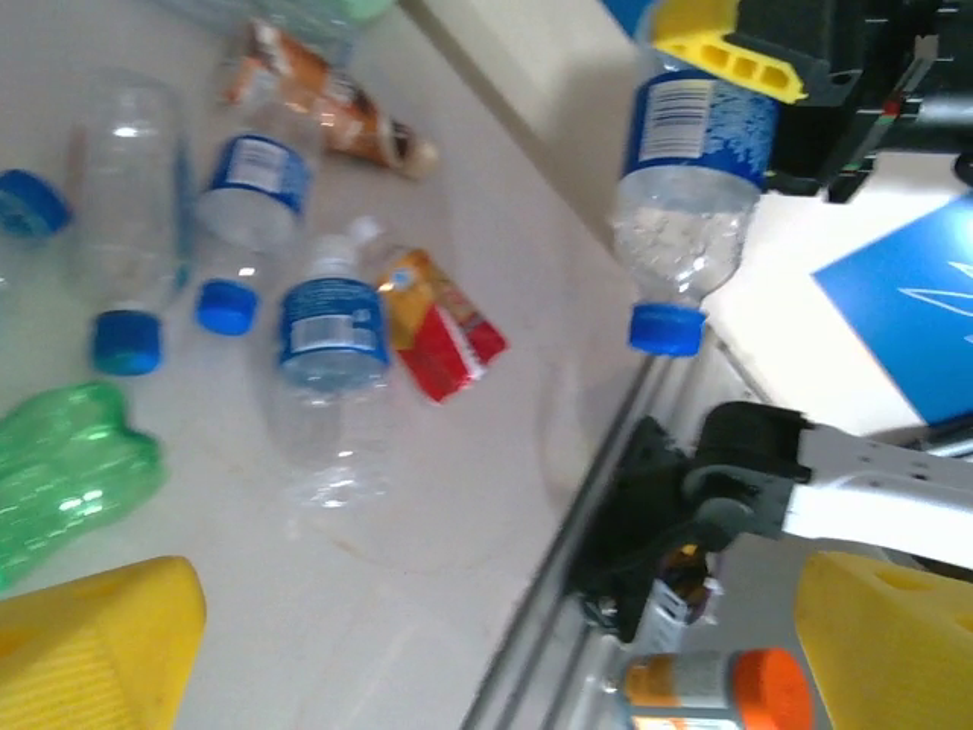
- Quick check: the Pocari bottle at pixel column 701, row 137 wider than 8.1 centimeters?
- no
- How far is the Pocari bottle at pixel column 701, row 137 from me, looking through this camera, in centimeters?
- 22.8 centimeters
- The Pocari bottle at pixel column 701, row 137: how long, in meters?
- 0.110 meters
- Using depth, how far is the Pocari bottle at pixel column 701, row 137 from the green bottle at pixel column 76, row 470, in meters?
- 0.274 meters
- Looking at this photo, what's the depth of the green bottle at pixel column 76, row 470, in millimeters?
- 230 millimeters
